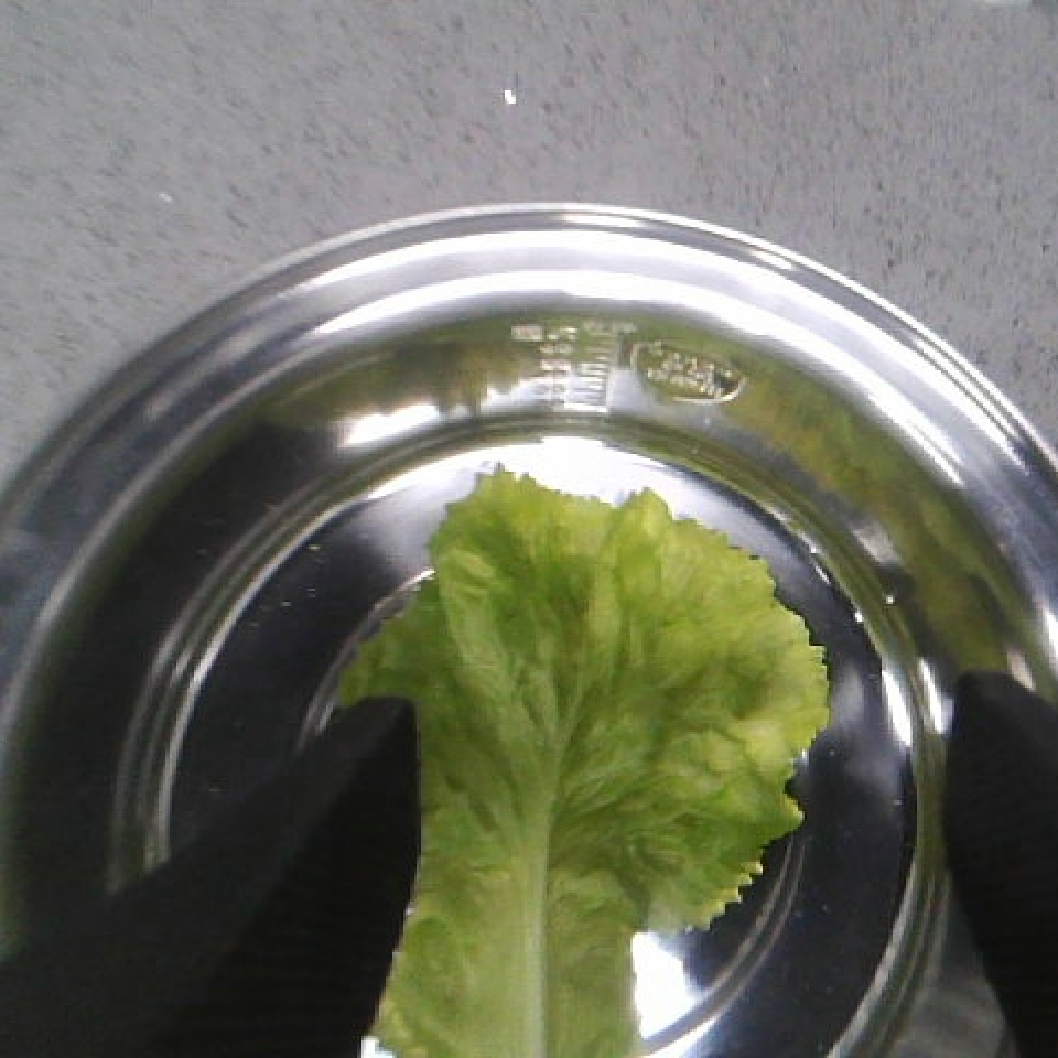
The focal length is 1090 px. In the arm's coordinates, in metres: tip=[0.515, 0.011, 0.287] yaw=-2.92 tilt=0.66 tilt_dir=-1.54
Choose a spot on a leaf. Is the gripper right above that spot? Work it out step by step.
Leaf: pixel (607, 671)
Going straight down, the gripper lands at: (581, 773)
Error right in the picture: about 0.005 m
Error up in the picture: about 0.023 m
Picture right, in the arm's axes = (cos(yaw), sin(yaw)) = (cos(-2.92), sin(-2.92)) = (-0.976, -0.220)
Picture up, in the arm's axes = (-sin(yaw), cos(yaw)) = (0.220, -0.976)
Move = error right * picture right + error up * picture up = 0.005 * (-0.976, -0.220) + 0.023 * (0.220, -0.976) = (0.000, -0.024) m
Target = tip + move = (0.515, 0.011) + (0.000, -0.024) = (0.515, -0.013) m
Distance to move = sqrt(0.000^2 + (-0.024)^2) = 0.024 m
Lined up (within 0.02 m)? 0.024 >= 0.02, so no
